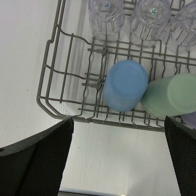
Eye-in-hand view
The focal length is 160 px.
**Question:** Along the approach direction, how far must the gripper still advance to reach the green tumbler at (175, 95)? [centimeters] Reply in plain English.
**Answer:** Along where the gripper points, the separation between its tips and the green tumbler at (175, 95) is 7.2 centimeters.

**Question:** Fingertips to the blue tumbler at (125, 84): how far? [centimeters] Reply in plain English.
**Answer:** The gap between the jaw tips and the blue tumbler at (125, 84) is about 9.0 centimeters.

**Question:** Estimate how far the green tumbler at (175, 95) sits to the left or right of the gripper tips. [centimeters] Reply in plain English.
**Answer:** The sideways correction needed to align the end effector with the green tumbler at (175, 95) is 8.4 centimeters right.

